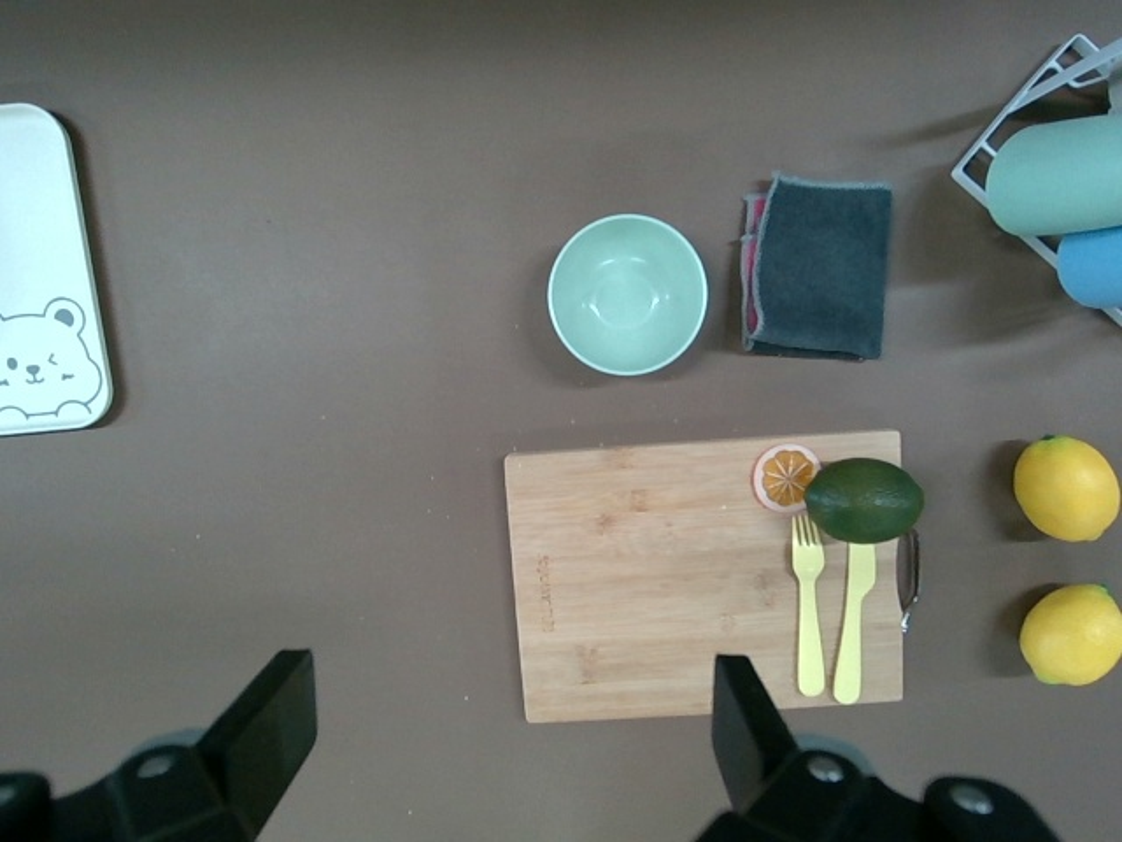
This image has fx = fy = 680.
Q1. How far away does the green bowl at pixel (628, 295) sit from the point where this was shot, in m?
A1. 0.551 m

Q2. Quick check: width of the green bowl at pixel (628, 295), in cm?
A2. 12.1 cm

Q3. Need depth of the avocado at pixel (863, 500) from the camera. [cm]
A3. 50.2 cm

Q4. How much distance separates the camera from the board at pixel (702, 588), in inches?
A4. 22.6 in

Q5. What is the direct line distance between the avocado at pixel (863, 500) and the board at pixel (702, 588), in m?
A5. 0.151 m

